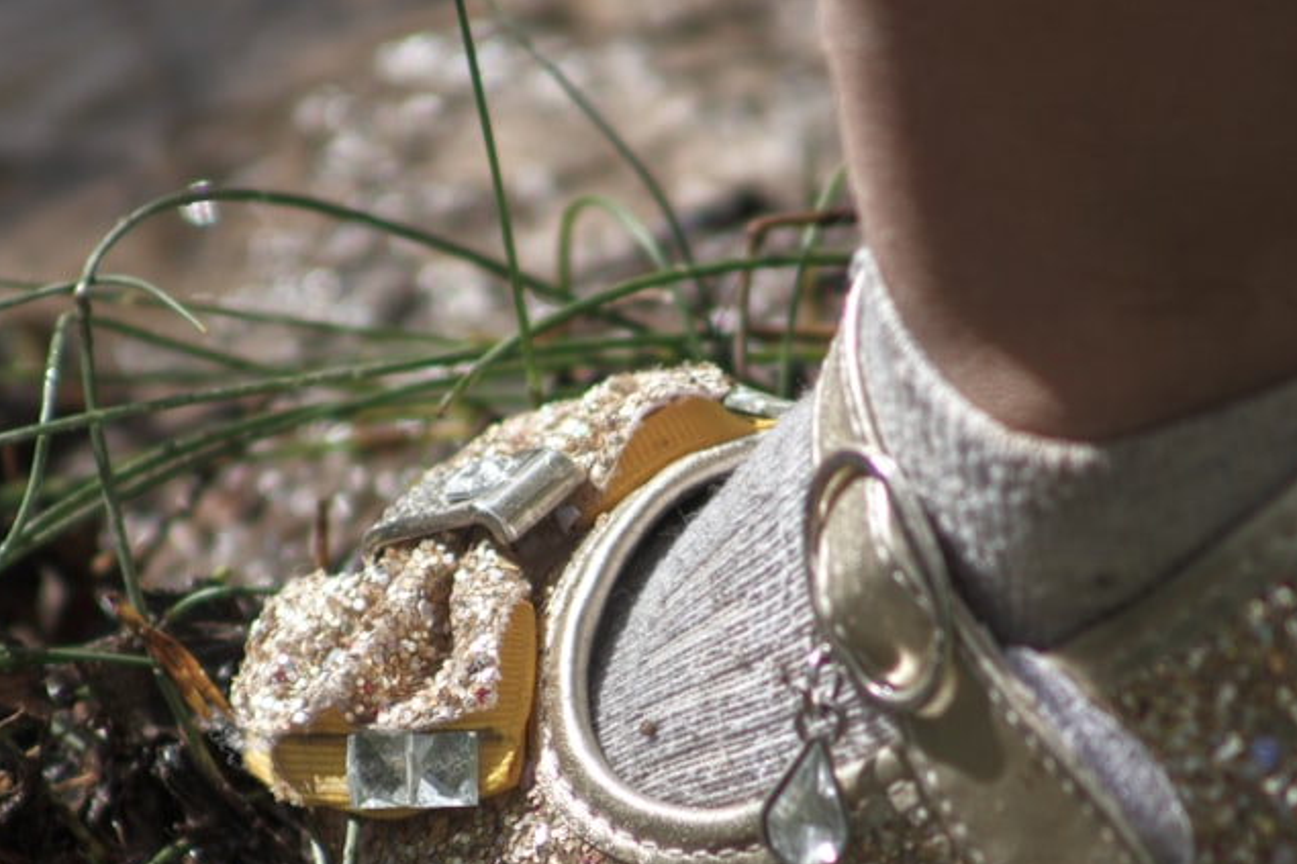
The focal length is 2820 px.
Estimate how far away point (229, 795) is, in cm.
33.7
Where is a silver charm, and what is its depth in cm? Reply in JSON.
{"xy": [811, 777], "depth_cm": 26.3}
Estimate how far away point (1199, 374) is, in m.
0.24
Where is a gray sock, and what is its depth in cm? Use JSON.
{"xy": [987, 521], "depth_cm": 25.0}
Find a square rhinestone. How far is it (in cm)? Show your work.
Location: (411, 771)
Edges: (348, 771), (478, 771)
Size in pixels = 478 - 348 = 130 px
True size ~ 1.4 cm
Depth = focal length * true size / size in pixels = 2820 * 1.4 / 130 = 30.4 cm
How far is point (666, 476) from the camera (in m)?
0.30
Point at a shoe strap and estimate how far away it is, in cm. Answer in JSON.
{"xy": [967, 701], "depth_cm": 25.2}
